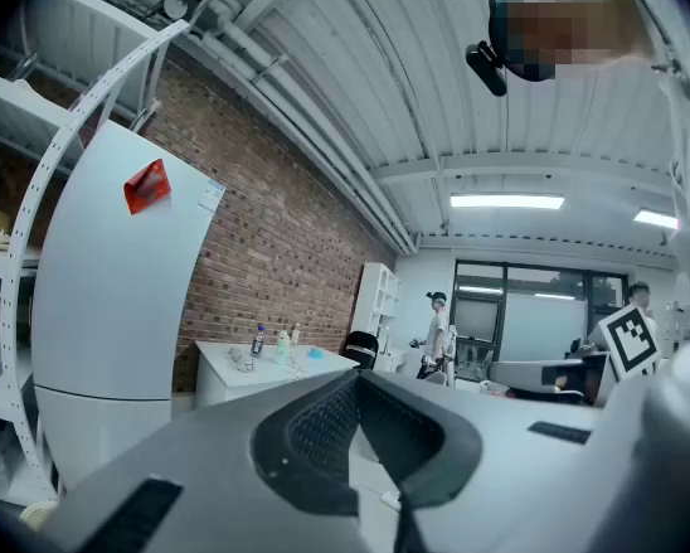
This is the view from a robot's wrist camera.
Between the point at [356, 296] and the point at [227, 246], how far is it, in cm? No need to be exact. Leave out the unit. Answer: 180
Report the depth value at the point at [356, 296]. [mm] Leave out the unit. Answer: 2632
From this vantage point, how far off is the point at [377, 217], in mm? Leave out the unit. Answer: 2605
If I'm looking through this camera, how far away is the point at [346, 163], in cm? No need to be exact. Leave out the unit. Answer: 184
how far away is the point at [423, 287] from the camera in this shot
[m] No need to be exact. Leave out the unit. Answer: 3.29
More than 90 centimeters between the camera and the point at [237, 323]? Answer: yes
